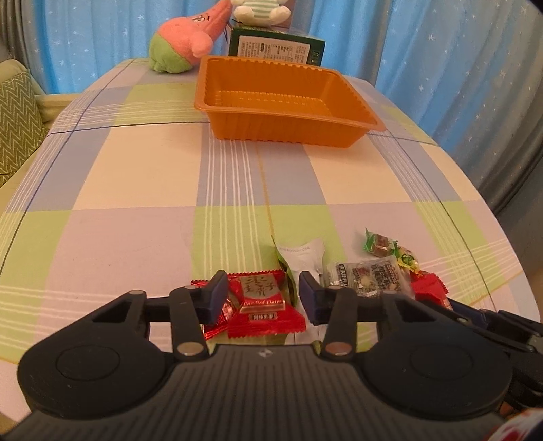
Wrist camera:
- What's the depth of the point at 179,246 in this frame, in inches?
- Roughly 8.9 in
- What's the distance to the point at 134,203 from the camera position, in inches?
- Roughly 9.8 in
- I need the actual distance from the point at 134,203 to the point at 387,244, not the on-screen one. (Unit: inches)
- Roughly 10.8 in
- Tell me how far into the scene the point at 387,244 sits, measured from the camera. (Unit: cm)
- Roughly 24.9 cm
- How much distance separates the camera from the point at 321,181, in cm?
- Roughly 32.2 cm
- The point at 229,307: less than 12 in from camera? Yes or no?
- Yes
